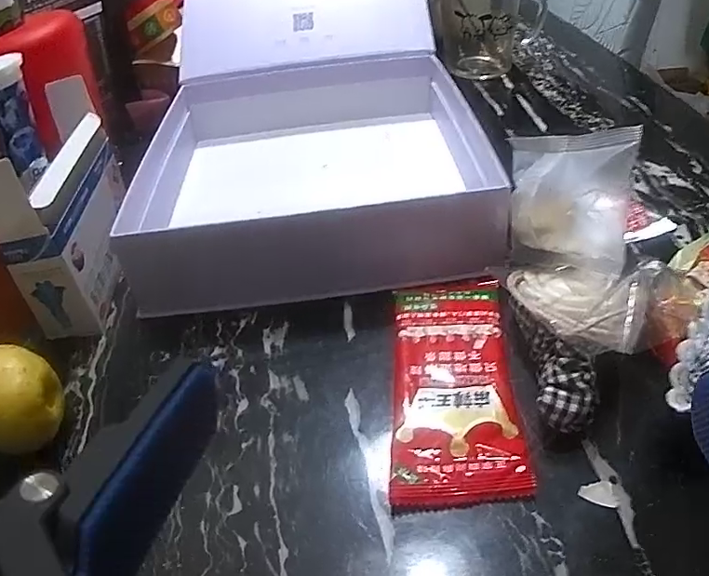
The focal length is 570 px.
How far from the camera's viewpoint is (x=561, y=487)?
0.728 feet

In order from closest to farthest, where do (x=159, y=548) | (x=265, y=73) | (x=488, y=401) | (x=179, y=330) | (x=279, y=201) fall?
(x=159, y=548) → (x=488, y=401) → (x=179, y=330) → (x=279, y=201) → (x=265, y=73)

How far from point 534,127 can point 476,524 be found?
1.174 ft

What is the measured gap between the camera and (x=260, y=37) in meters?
0.46

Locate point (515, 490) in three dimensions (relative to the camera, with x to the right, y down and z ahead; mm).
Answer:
(63, 86, 220)

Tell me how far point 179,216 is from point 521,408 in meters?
0.27

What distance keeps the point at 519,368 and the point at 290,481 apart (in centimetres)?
12.3

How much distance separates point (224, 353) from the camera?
0.30 m

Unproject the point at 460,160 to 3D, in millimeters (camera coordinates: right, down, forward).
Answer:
(76, -92, 403)

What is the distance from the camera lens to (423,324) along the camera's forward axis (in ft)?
0.95

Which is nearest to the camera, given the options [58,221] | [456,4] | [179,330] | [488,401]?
[488,401]

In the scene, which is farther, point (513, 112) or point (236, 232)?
point (513, 112)

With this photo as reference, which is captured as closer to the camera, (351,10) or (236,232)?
(236,232)

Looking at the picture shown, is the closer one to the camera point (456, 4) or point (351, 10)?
point (351, 10)

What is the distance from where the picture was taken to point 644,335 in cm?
24.0

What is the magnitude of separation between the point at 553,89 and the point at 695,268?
0.32m

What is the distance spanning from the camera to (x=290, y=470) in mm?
246

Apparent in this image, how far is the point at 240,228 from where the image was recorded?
0.968ft

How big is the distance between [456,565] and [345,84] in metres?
0.39

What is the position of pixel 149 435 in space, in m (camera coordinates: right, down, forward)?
(-0.036, 0.026, 0.092)

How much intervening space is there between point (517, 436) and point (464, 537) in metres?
0.05

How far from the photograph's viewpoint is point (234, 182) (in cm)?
42.8

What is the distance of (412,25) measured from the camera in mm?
458
